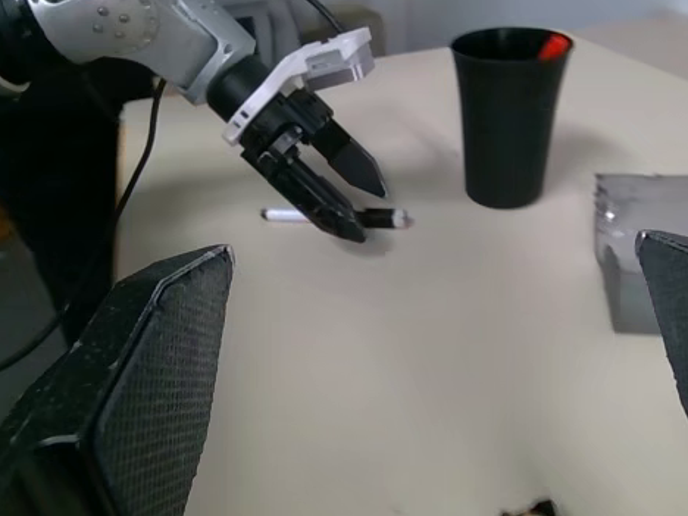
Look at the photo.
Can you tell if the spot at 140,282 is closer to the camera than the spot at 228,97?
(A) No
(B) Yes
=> (B) Yes
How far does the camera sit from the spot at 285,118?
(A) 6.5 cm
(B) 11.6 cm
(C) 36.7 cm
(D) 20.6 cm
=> (C) 36.7 cm
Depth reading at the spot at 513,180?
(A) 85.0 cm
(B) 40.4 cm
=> (B) 40.4 cm
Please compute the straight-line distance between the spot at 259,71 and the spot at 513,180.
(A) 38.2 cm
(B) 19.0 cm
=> (B) 19.0 cm
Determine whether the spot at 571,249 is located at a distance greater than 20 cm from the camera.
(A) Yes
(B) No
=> (A) Yes
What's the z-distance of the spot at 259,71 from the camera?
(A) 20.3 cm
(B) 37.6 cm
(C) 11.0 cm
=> (B) 37.6 cm
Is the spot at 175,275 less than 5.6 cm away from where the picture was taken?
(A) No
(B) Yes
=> (A) No
